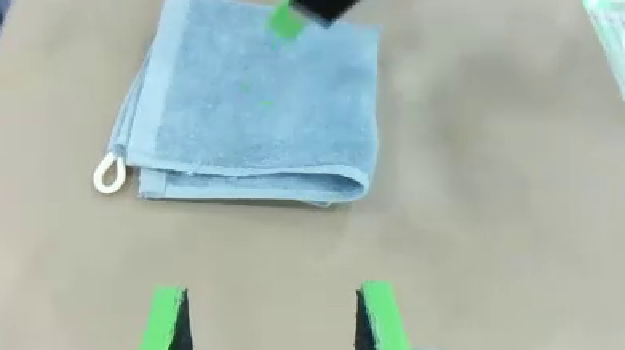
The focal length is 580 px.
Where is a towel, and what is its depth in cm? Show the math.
Pixel: (237, 111)
Edge pixels: (132, 88), (376, 131)
Size in pixels = √((376 − 132)² + (131 − 88)²) = 248 px
Real size ≈ 19.4 cm
Depth = focal length × real size / size in pixels = 580 × 19.4 / 248 = 45.4 cm
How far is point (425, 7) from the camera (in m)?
0.54
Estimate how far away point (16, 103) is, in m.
0.43
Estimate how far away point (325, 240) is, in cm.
40.2
